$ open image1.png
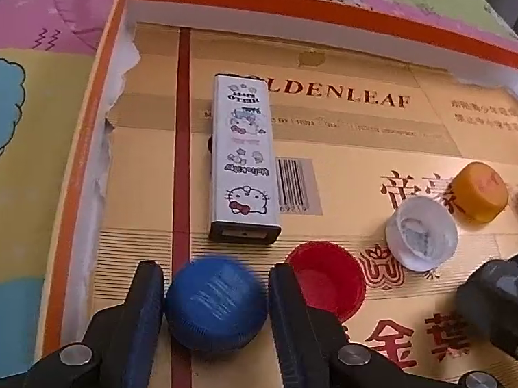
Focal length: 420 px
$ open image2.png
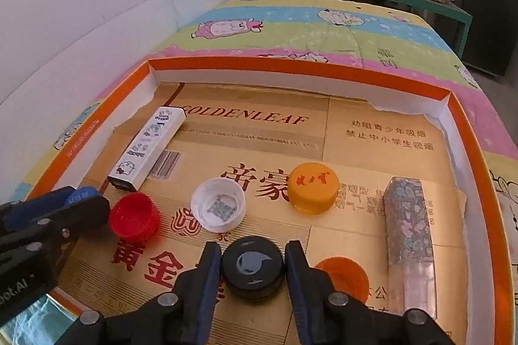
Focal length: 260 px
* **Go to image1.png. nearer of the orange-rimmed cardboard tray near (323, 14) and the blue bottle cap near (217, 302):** blue bottle cap
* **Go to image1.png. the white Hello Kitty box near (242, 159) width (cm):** 2.5
